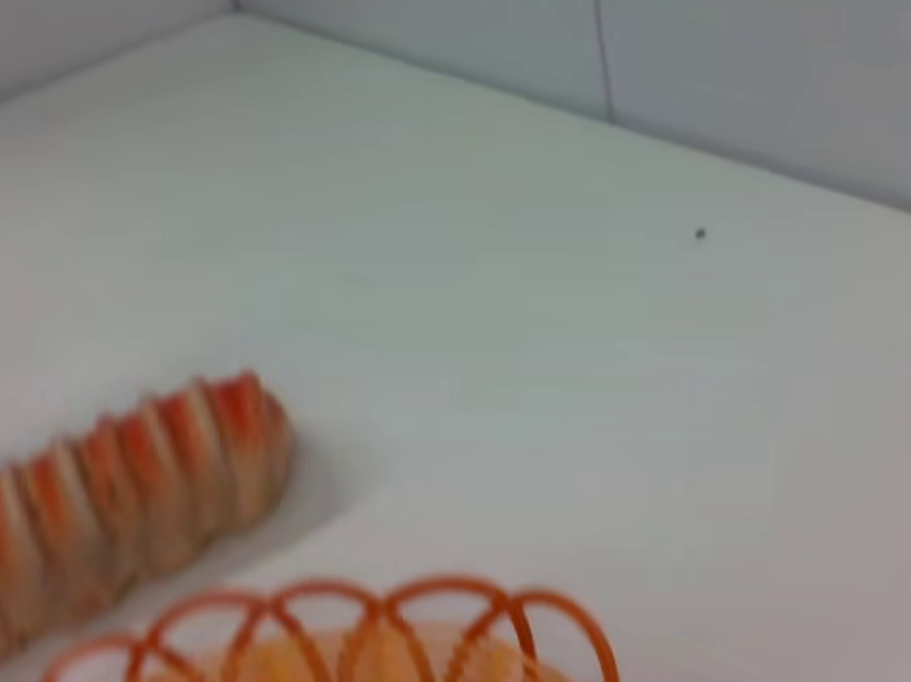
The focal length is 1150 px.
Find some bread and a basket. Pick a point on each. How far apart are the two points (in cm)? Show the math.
Bread: pixel (41, 547), depth ≈ 35.5 cm
Basket: pixel (384, 644), depth ≈ 29.6 cm
Gap in the image plane ≈ 10.7 cm
Depth gap = 35.5 − 29.6 = 5.9 cm
Distance = √(gap in the image plane² + depth gap²) = √(10.7² + 5.9²) = 12.2 cm
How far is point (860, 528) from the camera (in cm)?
33.0
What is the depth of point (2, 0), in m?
0.786
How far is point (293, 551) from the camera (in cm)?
37.2
